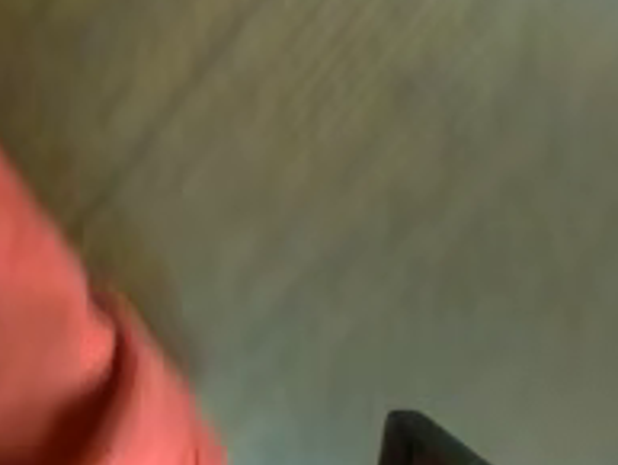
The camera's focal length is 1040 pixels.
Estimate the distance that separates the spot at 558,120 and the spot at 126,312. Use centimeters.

It's about 6.6 centimeters.

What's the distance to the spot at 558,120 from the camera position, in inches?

The camera is 6.1 inches from the spot at 558,120.

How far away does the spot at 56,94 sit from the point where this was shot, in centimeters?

The spot at 56,94 sits about 12.7 centimeters away.

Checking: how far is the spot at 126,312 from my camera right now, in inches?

The depth is 5.8 inches.

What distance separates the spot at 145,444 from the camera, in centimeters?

15.4 centimeters or so.

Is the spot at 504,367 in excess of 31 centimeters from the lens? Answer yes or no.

No

